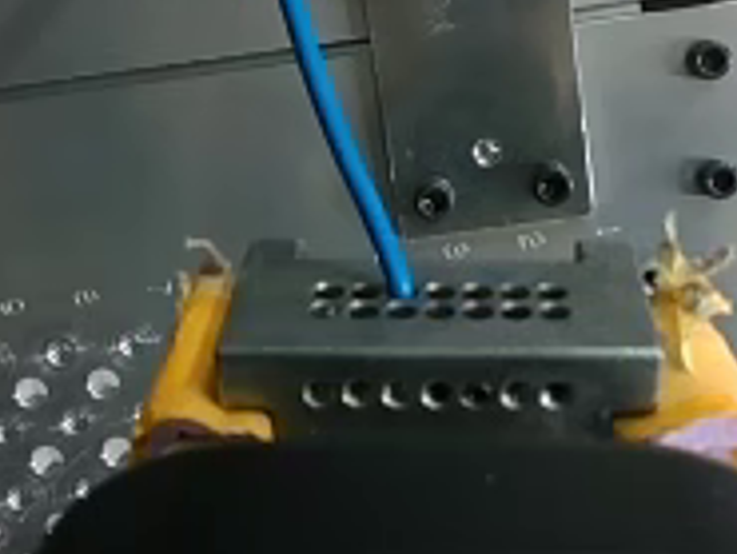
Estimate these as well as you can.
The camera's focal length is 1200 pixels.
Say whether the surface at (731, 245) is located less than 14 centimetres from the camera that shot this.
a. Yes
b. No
b. No
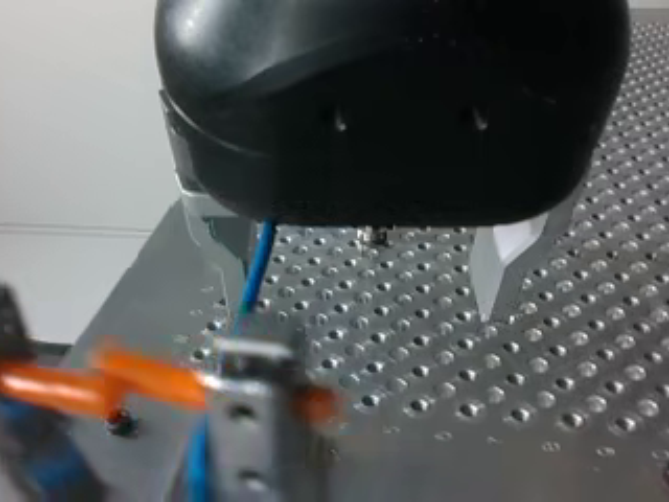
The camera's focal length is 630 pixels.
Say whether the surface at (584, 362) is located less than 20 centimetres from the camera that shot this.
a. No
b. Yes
a. No
